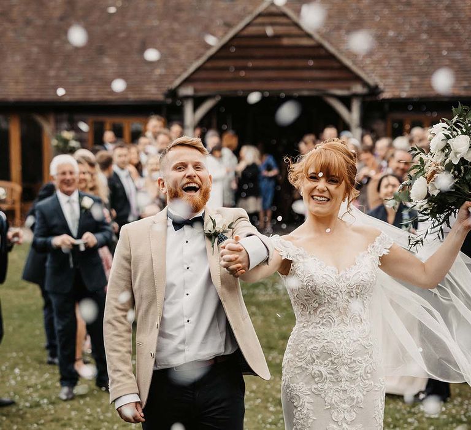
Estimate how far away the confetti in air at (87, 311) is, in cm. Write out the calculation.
Opposite edges: (88, 298), (88, 324)
Physical size ≈ 23.0 cm
Size in pixels = 324 - 298 = 26 px
Focal length ≈ 670 px
Depth = focal length × physical size / size in pixels = 670 × 23.0 / 26 = 592.7 cm
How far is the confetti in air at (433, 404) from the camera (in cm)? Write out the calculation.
Opposite edges: (420, 405), (443, 405)
Physical size ≈ 19.1 cm
Size in pixels = 443 - 420 = 23 px
Depth = focal length × physical size / size in pixels = 670 × 19.1 / 23 = 556.4 cm
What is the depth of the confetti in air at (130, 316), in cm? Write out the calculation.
Opposite edges: (131, 309), (130, 323)
Physical size ≈ 6.8 cm
Size in pixels = √((131 - 130)² + (323 - 309)²) = 14 px
Depth = focal length × physical size / size in pixels = 670 × 6.8 / 14 = 325.4 cm
